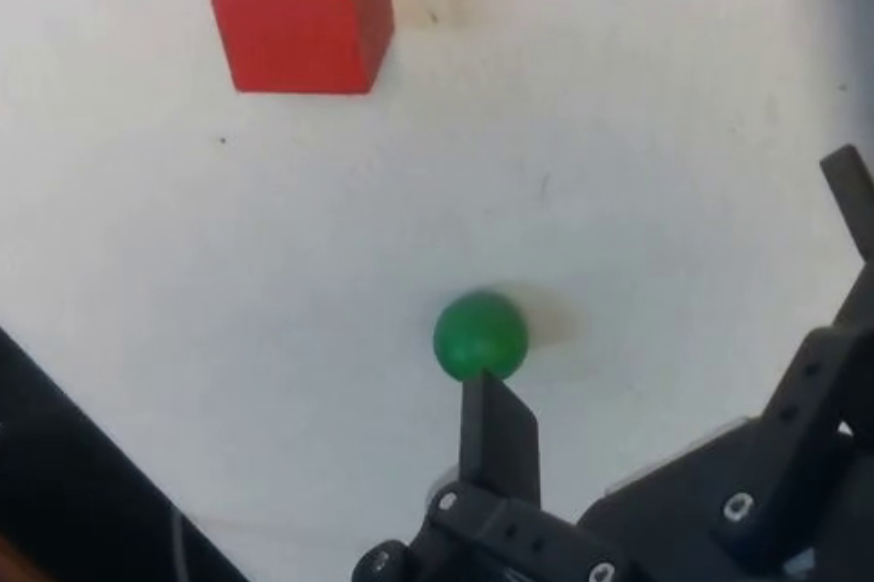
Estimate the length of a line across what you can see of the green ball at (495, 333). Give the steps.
Physical size ≈ 4.5 cm
Opposite edges: (432, 337), (530, 332)
Size in the image = √((530 − 432)² + (337 − 332)²) = 98 px
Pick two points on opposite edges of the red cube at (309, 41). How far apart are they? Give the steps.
Physical size ≈ 6.1 cm
Opposite edges: (222, 41), (390, 41)
Size in the image = 390 − 222 = 168 px
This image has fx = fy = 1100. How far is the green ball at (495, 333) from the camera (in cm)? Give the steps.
Depth = focal length × physical size / size in the image = 1100 × 4.5 / 98 = 50.5 cm
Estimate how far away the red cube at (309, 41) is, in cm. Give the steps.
Depth = focal length × physical size / size in the image = 1100 × 6.1 / 168 = 39.9 cm
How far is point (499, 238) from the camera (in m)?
0.50
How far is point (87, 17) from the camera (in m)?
0.44
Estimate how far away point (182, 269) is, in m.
0.53
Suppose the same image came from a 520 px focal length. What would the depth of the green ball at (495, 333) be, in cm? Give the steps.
Depth = focal length × physical size / size in the image = 520 × 4.5 / 98 = 23.9 cm
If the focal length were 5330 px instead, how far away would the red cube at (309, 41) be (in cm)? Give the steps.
Depth = focal length × physical size / size in the image = 5330 × 6.1 / 168 = 193.5 cm
